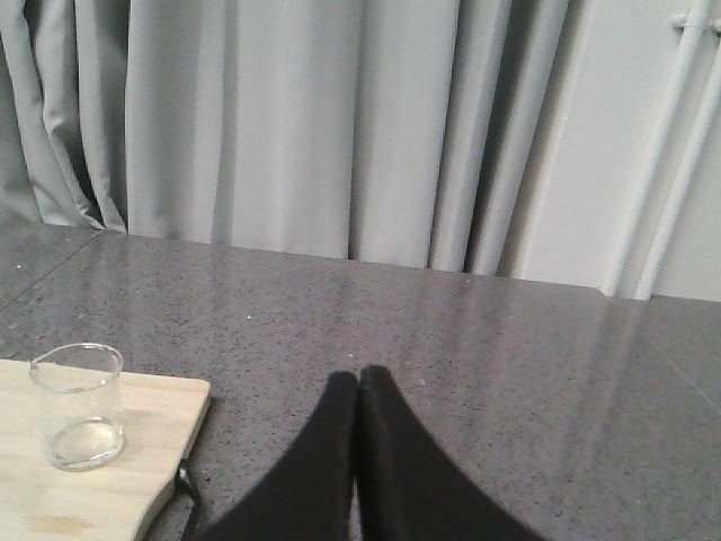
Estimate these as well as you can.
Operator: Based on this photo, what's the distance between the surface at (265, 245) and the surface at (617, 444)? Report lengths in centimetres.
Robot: Roughly 48.4cm
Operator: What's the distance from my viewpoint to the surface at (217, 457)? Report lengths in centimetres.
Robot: Roughly 37.7cm
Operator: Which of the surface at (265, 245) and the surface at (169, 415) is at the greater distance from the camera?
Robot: The surface at (265, 245)
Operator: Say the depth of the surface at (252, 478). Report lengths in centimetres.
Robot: Roughly 36.2cm
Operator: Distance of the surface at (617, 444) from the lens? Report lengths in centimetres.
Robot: Roughly 44.5cm
